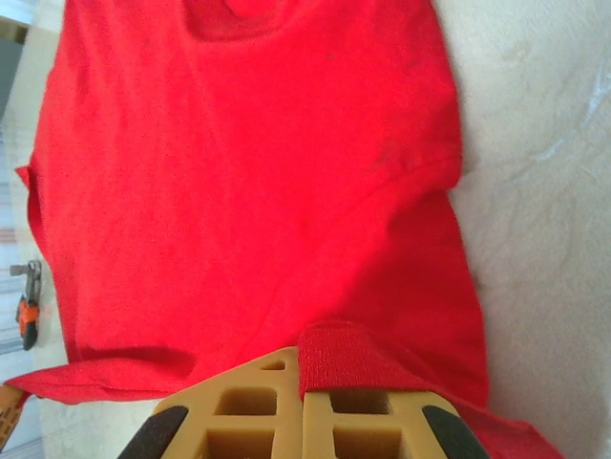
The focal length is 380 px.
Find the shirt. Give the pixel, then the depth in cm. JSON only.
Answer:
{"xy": [249, 191], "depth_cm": 23.6}

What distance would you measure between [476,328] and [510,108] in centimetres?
8.6

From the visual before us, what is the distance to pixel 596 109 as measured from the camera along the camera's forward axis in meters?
0.124

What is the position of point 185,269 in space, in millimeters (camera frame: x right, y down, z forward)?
(-90, 32, 289)

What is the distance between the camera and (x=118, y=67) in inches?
13.78

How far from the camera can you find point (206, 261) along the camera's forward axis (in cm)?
27.1

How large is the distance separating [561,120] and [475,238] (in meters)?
0.052

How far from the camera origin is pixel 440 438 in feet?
0.181

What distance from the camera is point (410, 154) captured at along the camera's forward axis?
0.539 feet

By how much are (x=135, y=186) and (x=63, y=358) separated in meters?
0.366

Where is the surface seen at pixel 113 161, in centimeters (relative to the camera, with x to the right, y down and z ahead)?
(-18.4, -6.4, 36.2)

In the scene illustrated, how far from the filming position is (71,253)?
1.439 ft

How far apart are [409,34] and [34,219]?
0.551 meters

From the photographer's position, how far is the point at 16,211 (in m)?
0.721

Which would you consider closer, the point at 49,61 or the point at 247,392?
the point at 247,392

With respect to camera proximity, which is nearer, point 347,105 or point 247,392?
point 247,392

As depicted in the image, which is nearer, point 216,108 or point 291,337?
point 291,337

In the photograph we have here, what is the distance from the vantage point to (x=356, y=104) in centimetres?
18.3
